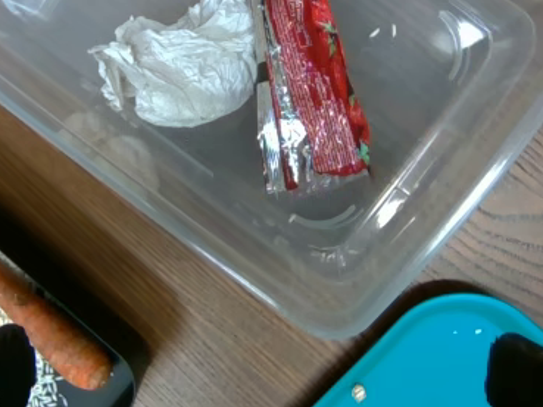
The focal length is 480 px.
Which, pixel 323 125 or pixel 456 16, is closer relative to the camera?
pixel 323 125

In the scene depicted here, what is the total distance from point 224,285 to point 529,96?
214mm

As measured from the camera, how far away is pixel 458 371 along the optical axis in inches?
11.51

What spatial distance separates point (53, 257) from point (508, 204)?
28.9 cm

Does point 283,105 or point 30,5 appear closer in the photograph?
point 283,105

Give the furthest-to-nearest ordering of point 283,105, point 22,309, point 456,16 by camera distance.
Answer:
point 22,309, point 456,16, point 283,105

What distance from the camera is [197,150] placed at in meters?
0.295

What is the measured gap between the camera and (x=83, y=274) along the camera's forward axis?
31.6 centimetres

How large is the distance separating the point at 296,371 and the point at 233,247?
88 millimetres

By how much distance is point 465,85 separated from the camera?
0.277 meters

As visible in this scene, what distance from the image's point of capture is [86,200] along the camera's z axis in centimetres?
31.1

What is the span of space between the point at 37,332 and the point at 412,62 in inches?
11.04

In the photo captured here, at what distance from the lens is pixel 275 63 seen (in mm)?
237

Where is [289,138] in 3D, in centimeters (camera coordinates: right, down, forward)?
(0.9, -3.3, 24.2)

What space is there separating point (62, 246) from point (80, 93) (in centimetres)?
10.2

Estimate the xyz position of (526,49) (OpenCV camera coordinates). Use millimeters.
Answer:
(146, -89, 271)

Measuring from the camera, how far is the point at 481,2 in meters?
0.271

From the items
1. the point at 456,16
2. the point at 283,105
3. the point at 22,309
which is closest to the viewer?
the point at 283,105

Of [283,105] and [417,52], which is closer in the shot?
[283,105]

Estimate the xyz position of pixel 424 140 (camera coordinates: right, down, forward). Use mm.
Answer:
(90, -37, 282)

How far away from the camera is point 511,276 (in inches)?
11.27

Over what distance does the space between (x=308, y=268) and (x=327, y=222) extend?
0.100 feet

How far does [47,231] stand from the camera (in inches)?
12.44
